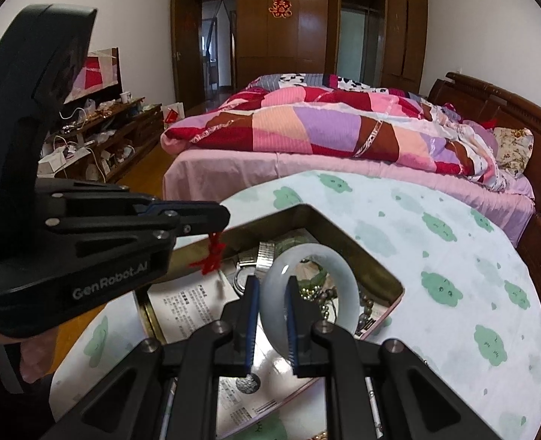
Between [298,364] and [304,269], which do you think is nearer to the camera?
[298,364]

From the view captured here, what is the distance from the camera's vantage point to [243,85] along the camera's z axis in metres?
2.825

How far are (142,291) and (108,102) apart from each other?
1.962 meters

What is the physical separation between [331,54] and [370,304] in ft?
10.222

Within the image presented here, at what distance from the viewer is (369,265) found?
206 mm

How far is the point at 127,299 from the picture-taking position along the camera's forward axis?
19.3cm

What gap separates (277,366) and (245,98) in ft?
4.387

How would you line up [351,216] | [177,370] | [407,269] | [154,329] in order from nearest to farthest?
[177,370] < [154,329] < [407,269] < [351,216]

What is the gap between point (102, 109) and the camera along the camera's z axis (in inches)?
49.19

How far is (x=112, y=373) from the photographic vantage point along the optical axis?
47mm

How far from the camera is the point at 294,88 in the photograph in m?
0.990

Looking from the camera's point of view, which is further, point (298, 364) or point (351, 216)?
point (351, 216)

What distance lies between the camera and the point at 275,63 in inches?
101.69

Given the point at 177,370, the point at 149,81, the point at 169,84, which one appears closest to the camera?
the point at 177,370

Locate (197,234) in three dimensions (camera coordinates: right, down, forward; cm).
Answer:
(-4.3, 0.8, 13.1)

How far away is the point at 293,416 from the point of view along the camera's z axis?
0.422 feet

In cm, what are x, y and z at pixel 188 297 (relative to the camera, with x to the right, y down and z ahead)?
(-7.8, 7.3, 20.0)

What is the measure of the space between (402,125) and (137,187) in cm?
169.7

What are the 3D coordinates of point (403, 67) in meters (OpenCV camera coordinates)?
(1.826, -2.108, 2.278)

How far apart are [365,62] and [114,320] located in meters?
4.058

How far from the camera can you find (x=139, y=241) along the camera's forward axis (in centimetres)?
7.7

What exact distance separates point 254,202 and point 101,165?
162.9 centimetres

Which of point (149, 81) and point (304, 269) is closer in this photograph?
point (304, 269)
